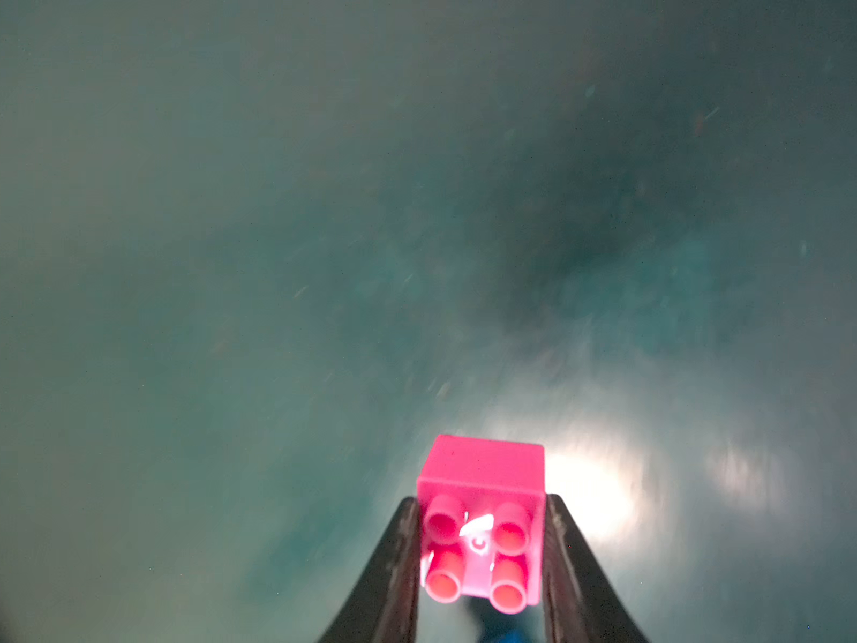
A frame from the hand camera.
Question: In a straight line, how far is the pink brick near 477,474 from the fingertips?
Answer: About 1.7 centimetres straight-line.

